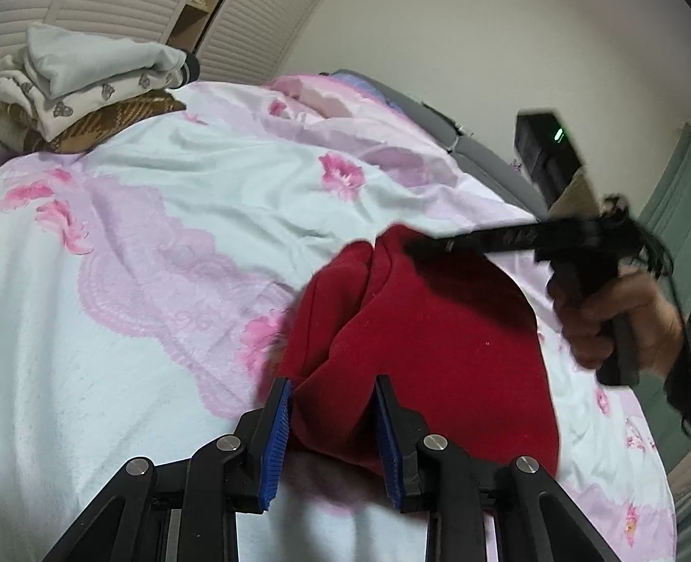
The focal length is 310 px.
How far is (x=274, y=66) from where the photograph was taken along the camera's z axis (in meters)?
1.900

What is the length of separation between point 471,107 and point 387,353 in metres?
2.278

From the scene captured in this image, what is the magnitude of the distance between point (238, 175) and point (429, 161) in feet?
0.974

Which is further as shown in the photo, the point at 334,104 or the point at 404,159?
the point at 334,104

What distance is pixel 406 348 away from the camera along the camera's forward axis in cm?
13.1

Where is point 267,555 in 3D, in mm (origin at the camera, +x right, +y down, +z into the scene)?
(-28, 102, 80)

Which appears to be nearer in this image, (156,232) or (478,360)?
(478,360)

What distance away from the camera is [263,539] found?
85 millimetres

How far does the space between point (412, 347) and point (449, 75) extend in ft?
7.568

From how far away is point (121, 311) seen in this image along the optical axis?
0.125 meters

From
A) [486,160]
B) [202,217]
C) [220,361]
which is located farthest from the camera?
[486,160]

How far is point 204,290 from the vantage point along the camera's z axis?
0.186 m

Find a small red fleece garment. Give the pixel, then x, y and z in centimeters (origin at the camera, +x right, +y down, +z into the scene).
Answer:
[441, 348], at (4.5, 3.1, 13.8)

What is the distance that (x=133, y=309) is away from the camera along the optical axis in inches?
5.22

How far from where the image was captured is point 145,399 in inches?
3.89

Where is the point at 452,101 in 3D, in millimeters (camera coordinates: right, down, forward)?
(753, -1263, 1828)

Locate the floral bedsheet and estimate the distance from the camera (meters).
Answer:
[142, 246], 0.179 meters

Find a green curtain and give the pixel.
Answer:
(689,196)

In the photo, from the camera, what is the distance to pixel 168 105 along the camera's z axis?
32.5 cm

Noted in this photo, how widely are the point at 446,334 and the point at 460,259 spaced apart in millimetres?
61
